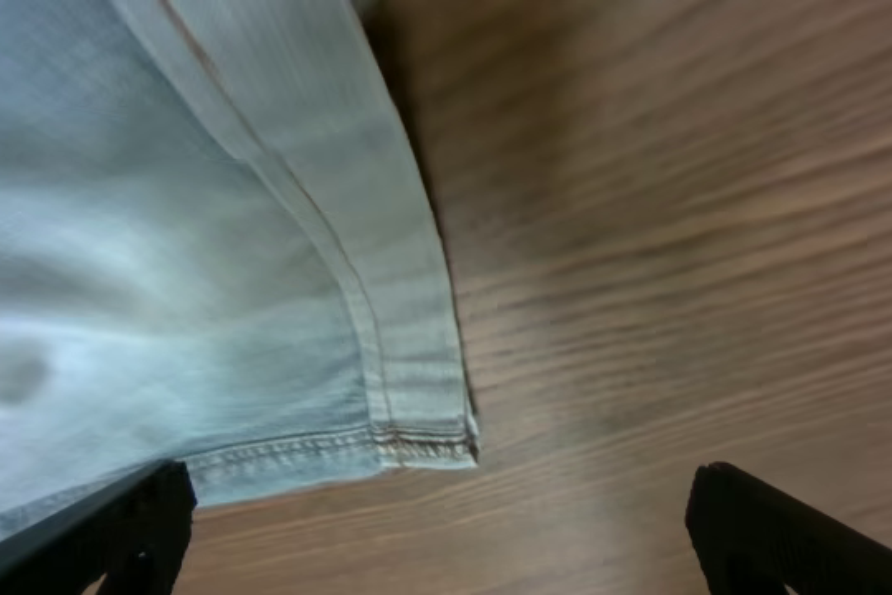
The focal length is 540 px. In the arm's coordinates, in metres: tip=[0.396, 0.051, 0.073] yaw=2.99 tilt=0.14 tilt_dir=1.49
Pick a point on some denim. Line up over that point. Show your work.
Denim: at (185, 290)
Where the gripper would land: (438, 266)
Gap right in the image ~ -0.081 m
Gap up in the image ~ -0.009 m
Image right, in the arm's axes = (cos(yaw), sin(yaw)) = (cos(2.99), sin(2.99)) = (-0.989, 0.151)
Image up, in the arm's axes = (-sin(yaw), cos(yaw)) = (-0.151, -0.989)
Move = gap right * image right + gap up * image up = -0.081 * (-0.989, 0.151) + (-0.009) * (-0.151, -0.989) = (0.081, -0.003) m
Goal = tip + move = (0.396, 0.051) + (0.081, -0.003) = (0.477, 0.048) m
Distance to move = sqrt(0.081**2 + (-0.003)**2) = 0.081 m
Lined up before moving (within 0.02 m)? 0.081 >= 0.02, so no
